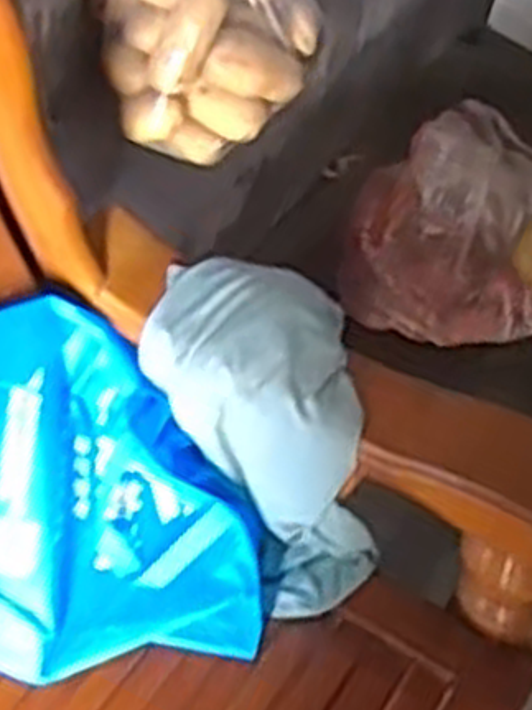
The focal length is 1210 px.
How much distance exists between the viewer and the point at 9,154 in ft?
3.745

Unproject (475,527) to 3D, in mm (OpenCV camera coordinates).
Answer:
(181, 147, 1078)

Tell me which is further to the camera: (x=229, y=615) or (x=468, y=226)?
(x=468, y=226)

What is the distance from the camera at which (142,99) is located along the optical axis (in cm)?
130.4

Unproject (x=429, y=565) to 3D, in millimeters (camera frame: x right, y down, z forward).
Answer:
(194, 247, 1491)

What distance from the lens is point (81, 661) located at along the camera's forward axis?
1.210m

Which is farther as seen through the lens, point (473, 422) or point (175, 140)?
point (175, 140)

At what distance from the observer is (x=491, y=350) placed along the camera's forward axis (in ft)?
6.054

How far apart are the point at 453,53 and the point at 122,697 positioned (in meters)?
1.635

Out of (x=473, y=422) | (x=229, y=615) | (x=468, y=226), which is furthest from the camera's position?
(x=468, y=226)

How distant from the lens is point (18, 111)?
1.108m

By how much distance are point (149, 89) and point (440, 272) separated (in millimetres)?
660

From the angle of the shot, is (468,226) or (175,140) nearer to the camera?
(175,140)

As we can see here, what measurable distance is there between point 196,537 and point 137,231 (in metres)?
0.317

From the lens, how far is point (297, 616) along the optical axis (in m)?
1.221

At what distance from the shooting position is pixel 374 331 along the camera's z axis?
188.8 centimetres

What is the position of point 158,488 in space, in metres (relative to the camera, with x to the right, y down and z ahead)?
(-0.108, 0.132, 1.251)

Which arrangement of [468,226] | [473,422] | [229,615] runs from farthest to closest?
[468,226] > [229,615] > [473,422]

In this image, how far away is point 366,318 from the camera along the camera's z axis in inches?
73.81

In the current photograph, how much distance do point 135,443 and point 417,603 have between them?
0.321m

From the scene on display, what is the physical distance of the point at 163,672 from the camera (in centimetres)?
121.0

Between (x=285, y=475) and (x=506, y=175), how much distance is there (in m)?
0.861

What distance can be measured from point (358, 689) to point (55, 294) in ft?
1.559
